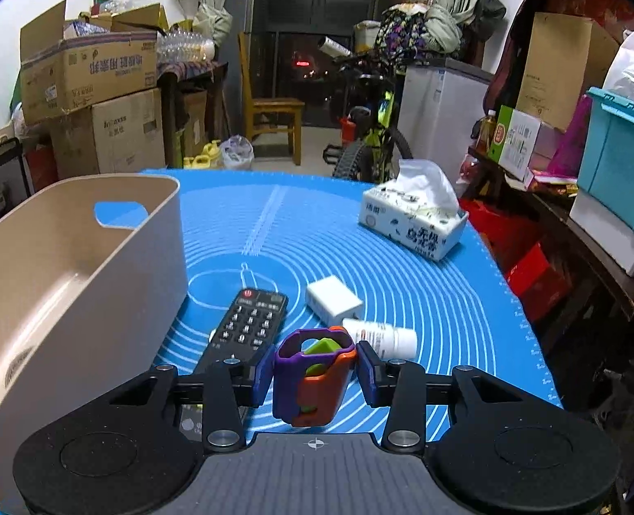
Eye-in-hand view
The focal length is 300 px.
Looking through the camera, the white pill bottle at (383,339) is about 22.3 centimetres away.
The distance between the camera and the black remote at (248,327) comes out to 24.3 centimetres.
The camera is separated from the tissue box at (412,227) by 38.1 centimetres.
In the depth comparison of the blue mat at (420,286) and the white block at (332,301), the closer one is the white block.
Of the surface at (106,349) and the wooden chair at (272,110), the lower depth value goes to the surface at (106,349).
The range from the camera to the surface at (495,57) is 138.3 centimetres.
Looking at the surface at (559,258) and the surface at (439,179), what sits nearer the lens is the surface at (439,179).
